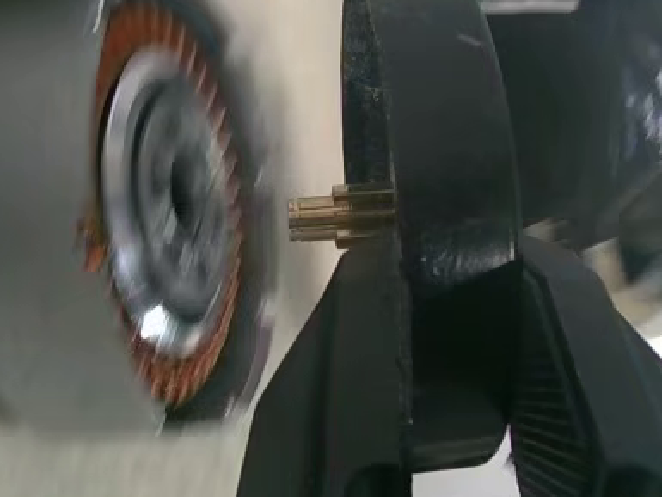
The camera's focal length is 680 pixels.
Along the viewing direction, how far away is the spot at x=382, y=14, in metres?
Estimated at 0.092m.

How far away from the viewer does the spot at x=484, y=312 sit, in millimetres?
78mm.

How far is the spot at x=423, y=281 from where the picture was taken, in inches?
Roughly 3.1in.

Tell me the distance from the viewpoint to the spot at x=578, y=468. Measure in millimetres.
The depth is 62mm.

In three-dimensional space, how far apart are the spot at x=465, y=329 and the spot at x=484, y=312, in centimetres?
Close to 0.3cm.

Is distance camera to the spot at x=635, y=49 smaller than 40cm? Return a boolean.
False

